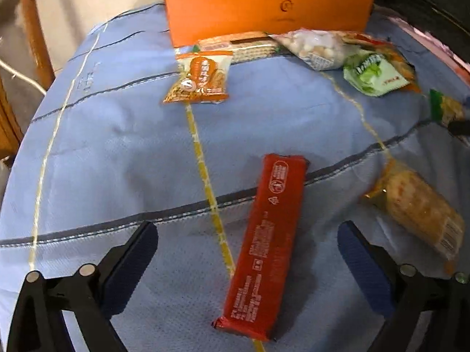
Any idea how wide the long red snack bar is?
2.6 cm

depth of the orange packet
19.7 cm

